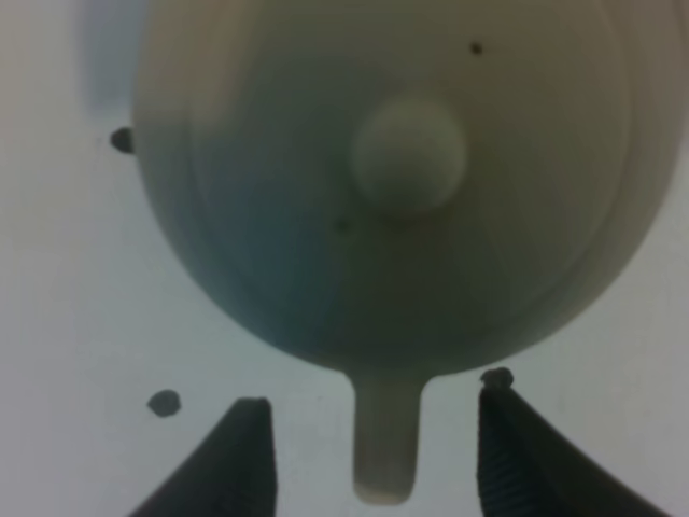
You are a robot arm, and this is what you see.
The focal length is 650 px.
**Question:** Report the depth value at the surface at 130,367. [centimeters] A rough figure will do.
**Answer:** Approximately 18 cm

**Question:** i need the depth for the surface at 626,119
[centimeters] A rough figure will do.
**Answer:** Approximately 14 cm

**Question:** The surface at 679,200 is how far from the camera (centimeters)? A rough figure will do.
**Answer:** Approximately 14 cm

